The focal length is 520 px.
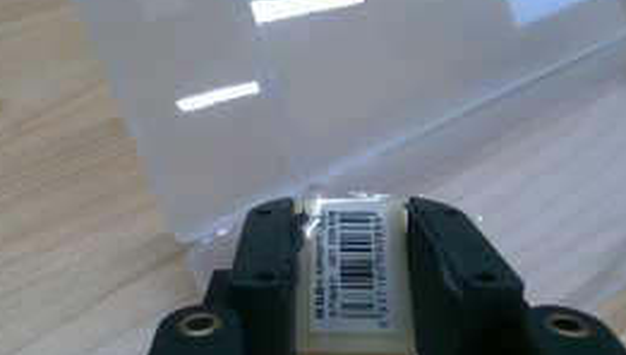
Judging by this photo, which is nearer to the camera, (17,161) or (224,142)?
(224,142)

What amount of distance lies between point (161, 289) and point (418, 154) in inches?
3.79

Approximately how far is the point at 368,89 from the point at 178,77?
61mm

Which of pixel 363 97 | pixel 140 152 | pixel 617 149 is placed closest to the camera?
pixel 140 152

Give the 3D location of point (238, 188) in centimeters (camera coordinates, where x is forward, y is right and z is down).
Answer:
(14.5, -2.1, 0.3)

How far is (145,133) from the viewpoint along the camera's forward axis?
13.1 centimetres

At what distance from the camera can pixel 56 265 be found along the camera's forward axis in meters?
0.15

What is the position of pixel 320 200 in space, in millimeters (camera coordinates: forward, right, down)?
(116, 2, 5)

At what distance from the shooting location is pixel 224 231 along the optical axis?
143 mm

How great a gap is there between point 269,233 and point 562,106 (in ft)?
0.57

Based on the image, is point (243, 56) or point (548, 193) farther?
point (548, 193)

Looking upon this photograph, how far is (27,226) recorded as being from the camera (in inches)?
6.30

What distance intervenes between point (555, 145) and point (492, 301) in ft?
0.49

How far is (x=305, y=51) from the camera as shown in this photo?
157 mm

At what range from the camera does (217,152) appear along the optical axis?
0.466 feet

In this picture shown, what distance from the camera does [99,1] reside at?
0.13 meters

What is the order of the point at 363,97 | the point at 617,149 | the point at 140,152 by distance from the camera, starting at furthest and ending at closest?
the point at 617,149, the point at 363,97, the point at 140,152

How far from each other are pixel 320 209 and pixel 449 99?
91mm

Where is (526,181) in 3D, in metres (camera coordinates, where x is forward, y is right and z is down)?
(0.190, 0.077, 0.002)

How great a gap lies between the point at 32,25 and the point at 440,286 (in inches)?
8.63

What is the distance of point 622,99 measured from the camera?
226 millimetres

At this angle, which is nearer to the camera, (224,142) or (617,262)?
(224,142)

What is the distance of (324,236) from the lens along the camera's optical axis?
10.5cm
